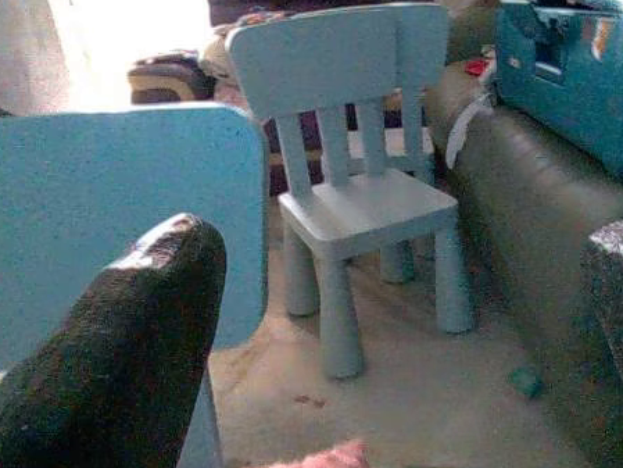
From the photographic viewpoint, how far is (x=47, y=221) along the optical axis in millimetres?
439

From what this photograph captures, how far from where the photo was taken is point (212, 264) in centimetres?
9.5

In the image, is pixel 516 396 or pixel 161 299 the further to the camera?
pixel 516 396

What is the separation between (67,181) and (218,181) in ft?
0.368

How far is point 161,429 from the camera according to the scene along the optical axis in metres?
0.076

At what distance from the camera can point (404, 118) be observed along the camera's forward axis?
137.2 cm

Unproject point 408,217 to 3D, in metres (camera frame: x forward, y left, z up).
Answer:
(1.067, -0.186, 0.031)

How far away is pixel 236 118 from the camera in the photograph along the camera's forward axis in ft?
1.347

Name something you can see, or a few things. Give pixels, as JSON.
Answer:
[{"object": "sofa", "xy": [539, 206]}]

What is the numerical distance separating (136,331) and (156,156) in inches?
14.57

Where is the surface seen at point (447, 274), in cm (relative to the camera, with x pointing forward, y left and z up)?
(115.6, -28.2, -8.3)

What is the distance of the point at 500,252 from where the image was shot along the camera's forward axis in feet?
3.100

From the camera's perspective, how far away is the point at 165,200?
429mm

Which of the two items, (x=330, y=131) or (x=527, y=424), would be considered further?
(x=330, y=131)

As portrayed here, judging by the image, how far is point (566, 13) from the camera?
73.1 cm

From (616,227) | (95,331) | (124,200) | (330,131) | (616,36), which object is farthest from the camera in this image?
(330,131)

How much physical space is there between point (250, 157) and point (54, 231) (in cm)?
15.9

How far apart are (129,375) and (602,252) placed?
0.077 meters
